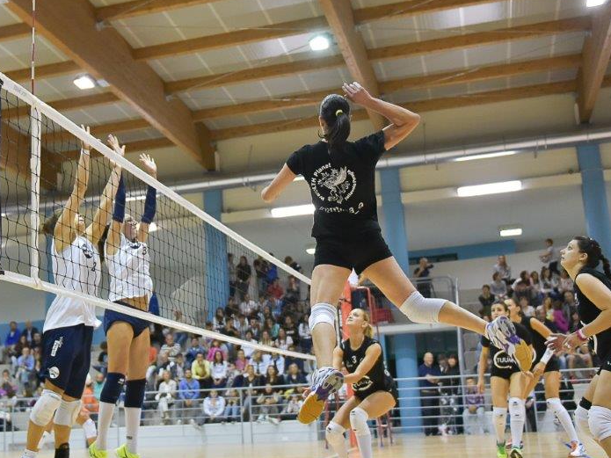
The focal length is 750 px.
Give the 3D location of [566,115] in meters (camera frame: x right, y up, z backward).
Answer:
(6.86, 2.99, -20.31)

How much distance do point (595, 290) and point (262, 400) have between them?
13292mm

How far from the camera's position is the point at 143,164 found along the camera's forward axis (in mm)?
6940

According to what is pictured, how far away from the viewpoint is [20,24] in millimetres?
14739

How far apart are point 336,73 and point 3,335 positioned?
15.6 metres

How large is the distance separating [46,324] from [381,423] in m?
11.2

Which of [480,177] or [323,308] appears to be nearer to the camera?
[323,308]

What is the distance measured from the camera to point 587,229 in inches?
812

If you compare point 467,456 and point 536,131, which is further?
point 536,131

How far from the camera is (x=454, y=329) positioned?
21.8 meters

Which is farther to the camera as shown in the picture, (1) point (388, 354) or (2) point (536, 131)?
(1) point (388, 354)

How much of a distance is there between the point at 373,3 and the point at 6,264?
45.2 feet

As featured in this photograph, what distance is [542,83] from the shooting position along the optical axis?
65.1 ft

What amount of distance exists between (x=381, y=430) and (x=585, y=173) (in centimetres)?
934

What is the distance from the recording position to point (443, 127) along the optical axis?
2095cm

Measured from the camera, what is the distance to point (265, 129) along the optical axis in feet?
69.2

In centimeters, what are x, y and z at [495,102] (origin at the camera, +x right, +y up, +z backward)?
(497, 332, -2011)

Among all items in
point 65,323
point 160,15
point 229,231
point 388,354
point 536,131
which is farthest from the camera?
point 388,354

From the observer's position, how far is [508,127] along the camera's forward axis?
20671 millimetres

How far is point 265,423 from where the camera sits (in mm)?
17252

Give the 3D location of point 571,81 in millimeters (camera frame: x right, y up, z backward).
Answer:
(6740, 3748, -19568)

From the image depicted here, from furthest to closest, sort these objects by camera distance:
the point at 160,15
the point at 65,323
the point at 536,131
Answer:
the point at 536,131 → the point at 160,15 → the point at 65,323

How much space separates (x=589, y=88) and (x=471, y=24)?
3.50 metres
